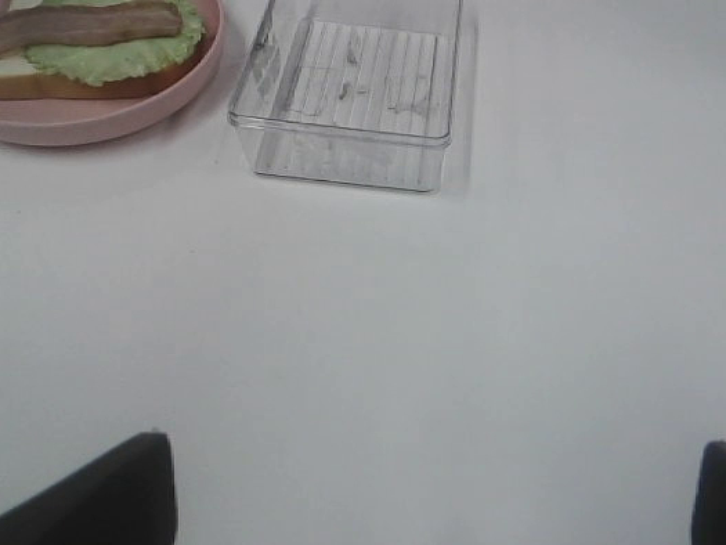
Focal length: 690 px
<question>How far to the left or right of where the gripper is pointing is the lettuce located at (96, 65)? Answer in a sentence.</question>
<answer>To line the gripper up with the lettuce located at (96, 65), it needs to move 21.4 cm to the left.</answer>
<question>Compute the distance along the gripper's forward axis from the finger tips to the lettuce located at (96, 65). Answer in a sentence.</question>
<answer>Projected onto the approach axis, the distance from the fingertips to the lettuce located at (96, 65) comes to 37.8 cm.</answer>
